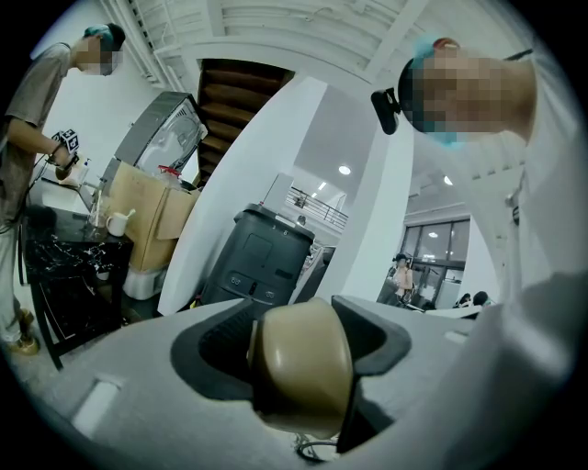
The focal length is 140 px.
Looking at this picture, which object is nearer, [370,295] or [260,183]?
[370,295]

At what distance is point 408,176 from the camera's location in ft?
2.145

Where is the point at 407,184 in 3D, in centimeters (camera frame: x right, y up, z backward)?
(66.0, 27.9, -64.7)

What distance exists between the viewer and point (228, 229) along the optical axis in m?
1.178

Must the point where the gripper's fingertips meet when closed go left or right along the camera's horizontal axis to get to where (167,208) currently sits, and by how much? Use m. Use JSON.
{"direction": "left", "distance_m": 0.613}

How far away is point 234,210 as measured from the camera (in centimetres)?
113.2

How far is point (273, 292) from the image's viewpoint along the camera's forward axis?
2.791 ft

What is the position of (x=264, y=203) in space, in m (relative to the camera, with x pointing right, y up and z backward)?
(-0.462, 0.466, -2.122)

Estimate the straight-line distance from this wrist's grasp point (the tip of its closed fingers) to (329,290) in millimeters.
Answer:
613

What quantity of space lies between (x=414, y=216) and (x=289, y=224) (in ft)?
23.347

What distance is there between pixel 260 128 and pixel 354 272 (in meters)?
1.023

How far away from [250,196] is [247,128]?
2.309 ft

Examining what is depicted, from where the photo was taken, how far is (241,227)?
0.854 meters

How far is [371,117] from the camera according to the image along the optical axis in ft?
9.272

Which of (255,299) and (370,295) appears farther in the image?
(255,299)

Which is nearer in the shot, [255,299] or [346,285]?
[346,285]

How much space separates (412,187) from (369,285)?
19.210ft

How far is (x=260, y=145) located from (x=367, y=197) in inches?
33.40

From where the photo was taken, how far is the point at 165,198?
0.506 metres

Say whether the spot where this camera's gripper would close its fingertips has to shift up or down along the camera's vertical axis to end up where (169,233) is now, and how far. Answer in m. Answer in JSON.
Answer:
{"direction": "up", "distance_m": 0.050}

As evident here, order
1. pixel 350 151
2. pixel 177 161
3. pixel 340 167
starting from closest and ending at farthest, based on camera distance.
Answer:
pixel 177 161, pixel 350 151, pixel 340 167

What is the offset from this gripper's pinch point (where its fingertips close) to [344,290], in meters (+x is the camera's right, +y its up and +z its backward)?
(0.211, -0.197, -0.445)

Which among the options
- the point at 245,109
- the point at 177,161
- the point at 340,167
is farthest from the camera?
the point at 340,167

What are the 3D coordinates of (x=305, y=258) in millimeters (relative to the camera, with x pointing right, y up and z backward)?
(85, -182, -973)

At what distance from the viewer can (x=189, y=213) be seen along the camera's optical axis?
70.9 centimetres

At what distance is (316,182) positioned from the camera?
572.6 cm

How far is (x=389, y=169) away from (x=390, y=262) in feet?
1.633
